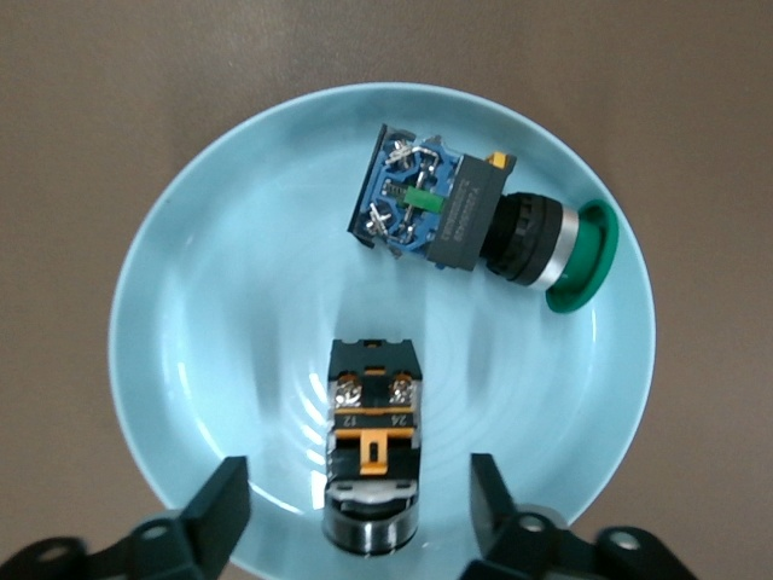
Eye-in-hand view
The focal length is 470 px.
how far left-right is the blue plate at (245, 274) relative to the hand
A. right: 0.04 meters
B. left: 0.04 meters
B
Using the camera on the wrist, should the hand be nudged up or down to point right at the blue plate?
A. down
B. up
B
